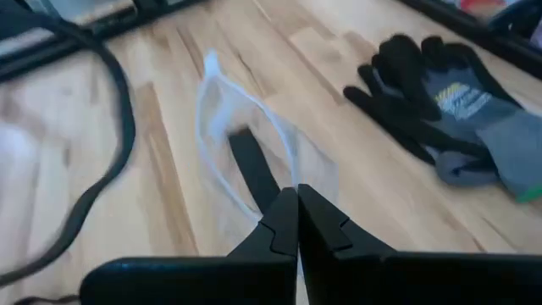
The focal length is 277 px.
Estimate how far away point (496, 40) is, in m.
0.32
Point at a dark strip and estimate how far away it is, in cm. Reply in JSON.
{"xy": [252, 170], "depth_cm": 30.4}
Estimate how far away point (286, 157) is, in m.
0.31
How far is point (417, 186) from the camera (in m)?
0.26
